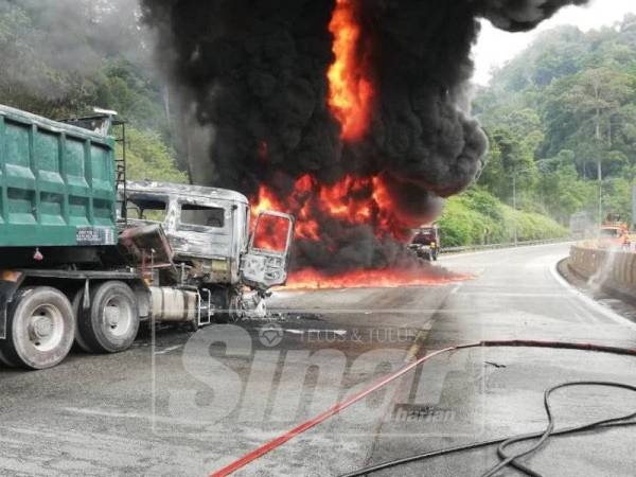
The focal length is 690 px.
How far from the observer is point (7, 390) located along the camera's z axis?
20.0 ft

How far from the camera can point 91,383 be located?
643 cm

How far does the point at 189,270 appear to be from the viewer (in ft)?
32.6

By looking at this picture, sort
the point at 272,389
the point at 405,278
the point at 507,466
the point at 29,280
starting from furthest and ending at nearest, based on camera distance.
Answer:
the point at 405,278 > the point at 29,280 > the point at 272,389 > the point at 507,466

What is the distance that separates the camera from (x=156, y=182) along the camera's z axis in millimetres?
10336

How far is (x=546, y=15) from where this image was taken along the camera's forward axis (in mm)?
22250

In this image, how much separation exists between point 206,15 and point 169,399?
68.6ft

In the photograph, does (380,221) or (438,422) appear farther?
(380,221)

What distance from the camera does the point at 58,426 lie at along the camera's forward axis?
16.1 feet

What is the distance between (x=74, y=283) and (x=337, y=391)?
11.7ft

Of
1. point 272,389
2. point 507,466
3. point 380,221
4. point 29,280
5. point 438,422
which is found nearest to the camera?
point 507,466

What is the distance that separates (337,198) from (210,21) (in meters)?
7.71

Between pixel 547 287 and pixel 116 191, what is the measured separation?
43.0 feet

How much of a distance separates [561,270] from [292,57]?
12.8m

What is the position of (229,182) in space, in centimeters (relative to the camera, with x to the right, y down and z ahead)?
(-291, -183, 2281)

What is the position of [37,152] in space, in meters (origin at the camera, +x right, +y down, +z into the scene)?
(-2.87, -0.88, 7.10)

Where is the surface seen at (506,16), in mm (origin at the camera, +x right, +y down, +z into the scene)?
(6246, -7372, 23062)

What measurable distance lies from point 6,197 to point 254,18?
746 inches

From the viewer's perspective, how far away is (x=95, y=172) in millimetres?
8117

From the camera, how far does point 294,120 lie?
23.1m

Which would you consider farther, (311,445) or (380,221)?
(380,221)

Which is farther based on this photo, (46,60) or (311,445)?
(46,60)

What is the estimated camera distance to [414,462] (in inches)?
166
